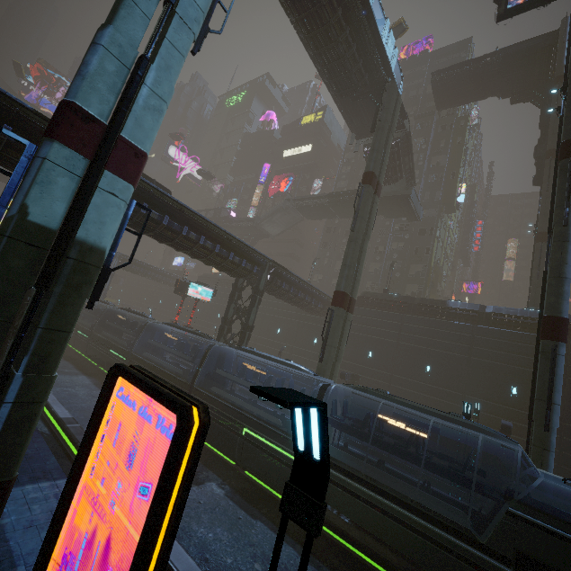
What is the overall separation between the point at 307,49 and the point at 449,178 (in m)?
29.3

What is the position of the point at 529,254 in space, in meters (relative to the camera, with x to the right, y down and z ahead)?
(62.36, -8.03, 73.73)

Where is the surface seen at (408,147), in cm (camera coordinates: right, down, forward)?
(1297, -1448, 3034)

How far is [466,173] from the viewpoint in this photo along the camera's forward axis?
5528cm

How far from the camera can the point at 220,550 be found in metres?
9.55

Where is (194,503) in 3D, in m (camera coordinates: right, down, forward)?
(-3.68, 8.81, 11.63)

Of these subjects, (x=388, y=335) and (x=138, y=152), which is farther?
(x=388, y=335)

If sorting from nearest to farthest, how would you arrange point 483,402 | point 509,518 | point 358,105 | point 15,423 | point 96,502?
point 15,423 < point 509,518 < point 96,502 < point 483,402 < point 358,105

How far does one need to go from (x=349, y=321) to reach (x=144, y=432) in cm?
1432

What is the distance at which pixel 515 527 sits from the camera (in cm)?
803

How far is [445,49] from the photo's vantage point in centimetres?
4993

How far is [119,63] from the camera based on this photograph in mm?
7754

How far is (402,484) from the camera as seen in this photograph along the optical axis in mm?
10001

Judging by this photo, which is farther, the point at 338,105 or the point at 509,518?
the point at 338,105

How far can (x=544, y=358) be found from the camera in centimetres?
1227

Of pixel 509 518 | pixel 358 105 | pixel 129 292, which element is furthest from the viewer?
pixel 129 292

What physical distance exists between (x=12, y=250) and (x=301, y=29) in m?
24.7

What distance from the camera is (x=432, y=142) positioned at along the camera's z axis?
45543mm

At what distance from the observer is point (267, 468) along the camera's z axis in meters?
13.0

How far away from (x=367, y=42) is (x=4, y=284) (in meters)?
27.2

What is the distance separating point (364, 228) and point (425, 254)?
992 inches

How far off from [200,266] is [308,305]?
1848 inches
